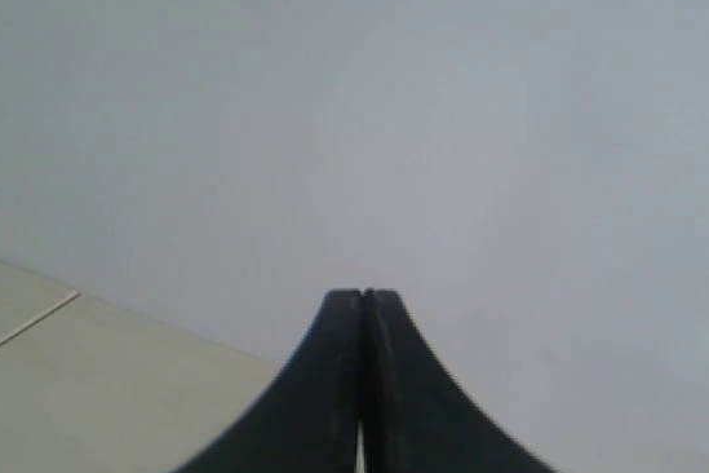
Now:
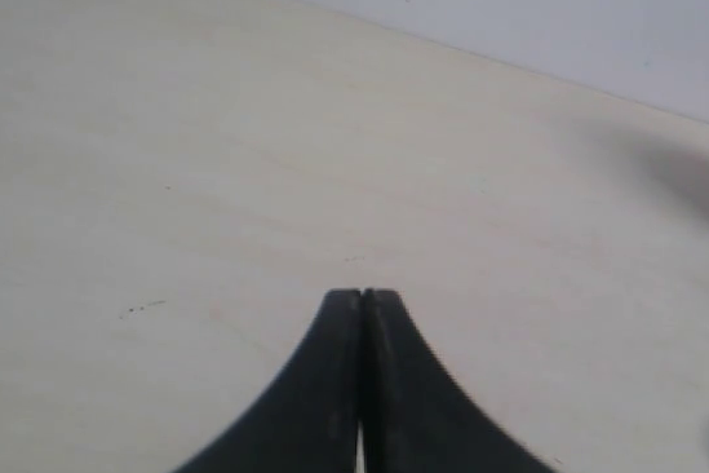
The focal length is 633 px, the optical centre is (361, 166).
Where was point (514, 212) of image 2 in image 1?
out of view
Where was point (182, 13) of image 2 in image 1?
[152, 387]
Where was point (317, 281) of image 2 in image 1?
out of view
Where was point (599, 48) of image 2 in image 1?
[544, 432]
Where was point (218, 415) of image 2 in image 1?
out of view
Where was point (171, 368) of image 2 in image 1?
out of view
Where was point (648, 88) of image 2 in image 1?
out of view
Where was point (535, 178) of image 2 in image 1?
out of view
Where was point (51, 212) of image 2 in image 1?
out of view
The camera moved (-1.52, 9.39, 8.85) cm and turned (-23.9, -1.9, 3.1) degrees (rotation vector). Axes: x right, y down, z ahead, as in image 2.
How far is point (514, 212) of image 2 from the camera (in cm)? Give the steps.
Same point in image 1: out of view, so can't triangulate
Depth: about 46.1 cm
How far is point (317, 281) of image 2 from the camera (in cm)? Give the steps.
Same point in image 1: out of view, so can't triangulate
Depth: about 36.1 cm
